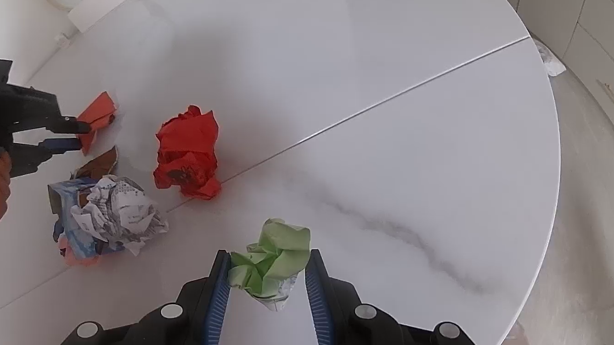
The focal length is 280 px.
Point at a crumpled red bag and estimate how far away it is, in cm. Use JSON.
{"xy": [188, 152], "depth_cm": 19.2}
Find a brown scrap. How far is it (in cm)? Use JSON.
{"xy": [101, 164], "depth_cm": 26.8}
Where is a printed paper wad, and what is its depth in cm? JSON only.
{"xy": [120, 214], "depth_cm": 18.4}
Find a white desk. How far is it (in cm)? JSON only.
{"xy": [427, 142], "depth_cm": 17.9}
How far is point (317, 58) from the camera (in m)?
0.244
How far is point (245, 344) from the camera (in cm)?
16.2
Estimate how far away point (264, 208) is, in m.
0.198
